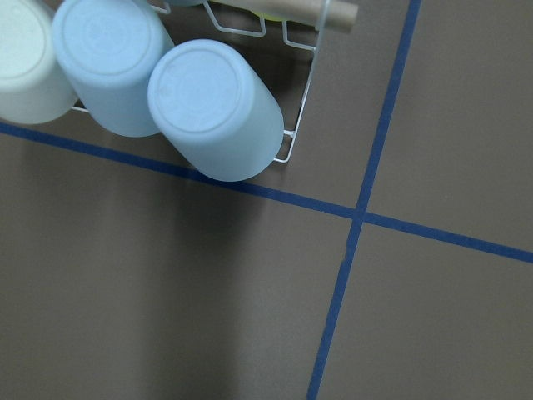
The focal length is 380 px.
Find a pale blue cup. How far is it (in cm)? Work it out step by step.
Position in the image: (211, 106)
Edges: (175, 147), (256, 74)
Size in the image = √((256 - 175)² + (147 - 74)²) = 109 px
Actual size ≈ 5.7 cm
Depth = focal length × actual size / size in the image = 380 × 5.7 / 109 = 19.9 cm
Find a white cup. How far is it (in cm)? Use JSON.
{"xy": [37, 93], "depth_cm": 22.1}
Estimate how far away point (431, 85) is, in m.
0.350
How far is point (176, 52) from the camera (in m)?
0.194
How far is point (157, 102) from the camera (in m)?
0.194
